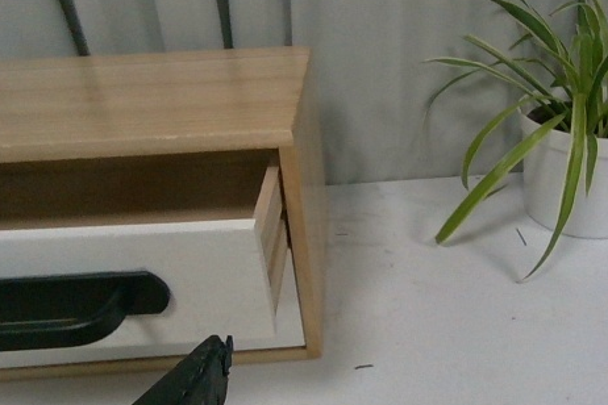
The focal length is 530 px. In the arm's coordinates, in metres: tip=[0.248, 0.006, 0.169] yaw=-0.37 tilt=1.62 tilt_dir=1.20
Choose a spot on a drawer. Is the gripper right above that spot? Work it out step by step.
Drawer: at (207, 261)
Going straight down, the gripper lands: below the picture
Gap right in the picture ≈ -0.100 m
Gap up in the picture ≈ 0.156 m
Picture right, in the arm's axes = (cos(yaw), sin(yaw)) = (cos(-0.37), sin(-0.37)) = (0.932, -0.362)
Picture up, in the arm's axes = (-sin(yaw), cos(yaw)) = (0.362, 0.932)
Move = gap right × picture right + gap up × picture up = -0.100 × (0.932, -0.362) + 0.156 × (0.362, 0.932) = (-0.037, 0.182) m
Goal = tip + move = (0.248, 0.006) + (-0.037, 0.182) = (0.211, 0.188) m
Distance to move = √((-0.037)² + 0.182²) = 0.186 m
Lined up (within 0.02 m)? 0.186 ≥ 0.02, so no
